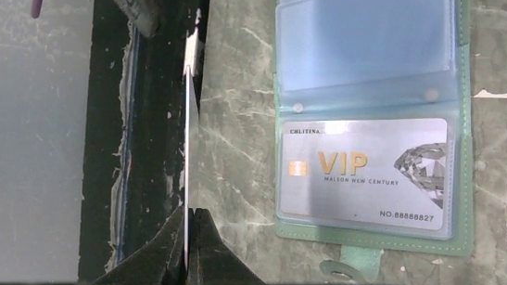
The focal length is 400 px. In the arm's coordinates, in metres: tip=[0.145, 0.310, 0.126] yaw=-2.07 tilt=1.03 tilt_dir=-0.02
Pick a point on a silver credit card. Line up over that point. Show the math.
Silver credit card: pixel (363, 174)
Where the gripper would land: (310, 198)
Gap right in the image ~ 0.031 m
Gap up in the image ~ 0.015 m
Image right, in the arm's axes = (cos(yaw), sin(yaw)) = (cos(-2.07), sin(-2.07)) = (-0.479, -0.878)
Image up, in the arm's axes = (-sin(yaw), cos(yaw)) = (0.878, -0.479)
Move = gap right * image right + gap up * image up = 0.031 * (-0.479, -0.878) + 0.015 * (0.878, -0.479) = (-0.002, -0.034) m
Target = tip + move = (0.145, 0.310) + (-0.002, -0.034) = (0.143, 0.276) m
Length of the move = sqrt((-0.002)**2 + (-0.034)**2) = 0.034 m
Lined up before the move (within 0.02 m)? 0.034 >= 0.02, so no
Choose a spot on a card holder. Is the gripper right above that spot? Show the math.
Card holder: pixel (373, 30)
Where the gripper would land: (310, 198)
Gap right in the image ~ 0.038 m
Gap up in the image ~ 0.090 m
Image right, in the arm's axes = (cos(yaw), sin(yaw)) = (cos(-2.07), sin(-2.07)) = (-0.479, -0.878)
Image up, in the arm's axes = (-sin(yaw), cos(yaw)) = (0.878, -0.479)
Move = gap right * image right + gap up * image up = 0.038 * (-0.479, -0.878) + 0.090 * (0.878, -0.479) = (0.061, -0.076) m
Target = tip + move = (0.145, 0.310) + (0.061, -0.076) = (0.206, 0.234) m
Length of the move = sqrt(0.061**2 + (-0.076)**2) = 0.097 m
Lined up (within 0.02 m)? 0.097 >= 0.02, so no
